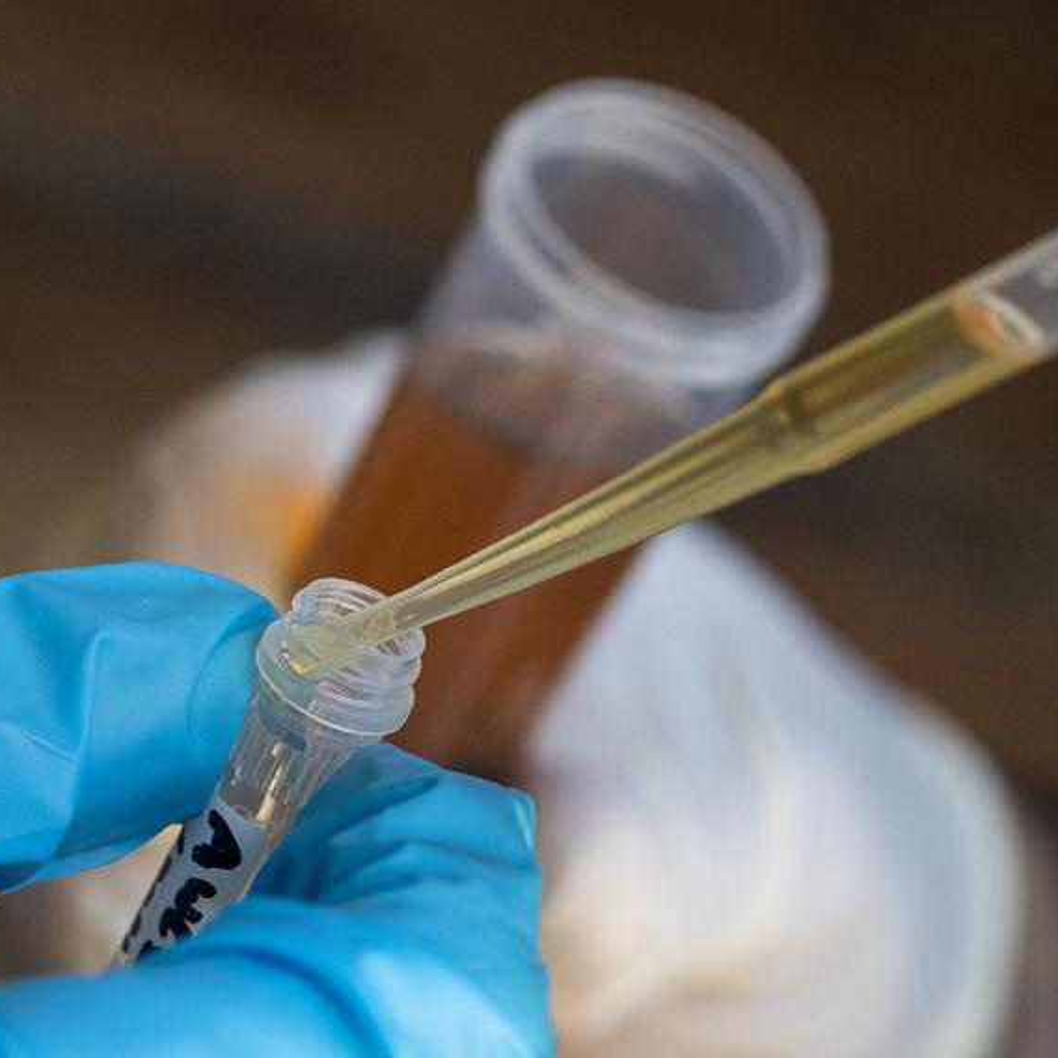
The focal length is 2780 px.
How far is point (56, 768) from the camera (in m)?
0.199
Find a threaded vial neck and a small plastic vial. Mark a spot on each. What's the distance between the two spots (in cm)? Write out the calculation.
Threaded vial neck: at (349, 684), depth ≈ 18.8 cm
Small plastic vial: at (278, 766), depth ≈ 19.7 cm
Difference across the image ≈ 0.9 cm
Depth difference = 19.7 - 18.8 = 0.9 cm
Straight-line distance = √(difference across the image² + depth difference²) = √(0.9² + 0.9²) = 1.3 cm
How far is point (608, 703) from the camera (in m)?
0.349
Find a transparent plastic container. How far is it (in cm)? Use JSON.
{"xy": [569, 371], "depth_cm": 30.2}
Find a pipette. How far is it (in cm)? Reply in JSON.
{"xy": [937, 347], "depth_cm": 18.3}
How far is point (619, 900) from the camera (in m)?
0.323
